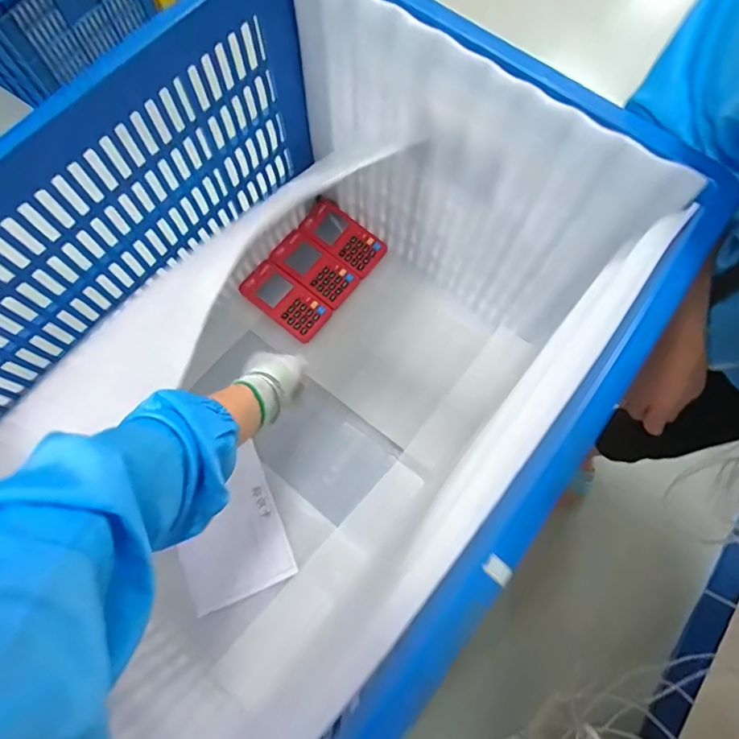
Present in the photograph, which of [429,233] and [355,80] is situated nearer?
[355,80]

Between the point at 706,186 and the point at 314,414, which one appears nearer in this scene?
the point at 706,186

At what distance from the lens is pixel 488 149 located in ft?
1.542

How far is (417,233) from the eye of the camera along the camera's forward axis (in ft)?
2.280

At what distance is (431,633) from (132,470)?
0.697 feet

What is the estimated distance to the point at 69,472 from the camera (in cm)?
29.4

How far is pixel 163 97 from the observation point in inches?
17.63

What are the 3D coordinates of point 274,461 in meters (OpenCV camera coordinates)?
(-0.135, 0.132, 0.677)

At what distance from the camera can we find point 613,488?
1044mm

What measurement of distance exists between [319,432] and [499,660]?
75.5cm

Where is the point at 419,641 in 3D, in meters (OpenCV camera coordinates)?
(0.030, 0.161, 0.280)

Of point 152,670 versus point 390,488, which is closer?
point 152,670

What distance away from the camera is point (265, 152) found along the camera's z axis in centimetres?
61.0

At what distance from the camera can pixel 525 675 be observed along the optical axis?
1032mm

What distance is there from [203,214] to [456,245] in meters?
0.332

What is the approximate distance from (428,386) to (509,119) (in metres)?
0.384

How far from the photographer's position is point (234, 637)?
609mm

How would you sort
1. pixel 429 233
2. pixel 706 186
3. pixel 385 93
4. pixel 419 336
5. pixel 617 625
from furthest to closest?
1. pixel 617 625
2. pixel 419 336
3. pixel 429 233
4. pixel 385 93
5. pixel 706 186

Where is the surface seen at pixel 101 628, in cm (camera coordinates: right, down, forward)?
(-12.9, 12.4, 22.7)

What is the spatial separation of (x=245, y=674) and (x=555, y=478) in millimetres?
513

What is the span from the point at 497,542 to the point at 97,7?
1784 millimetres

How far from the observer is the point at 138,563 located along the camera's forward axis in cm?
29.4

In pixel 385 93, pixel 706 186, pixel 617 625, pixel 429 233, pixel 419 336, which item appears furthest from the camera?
pixel 617 625
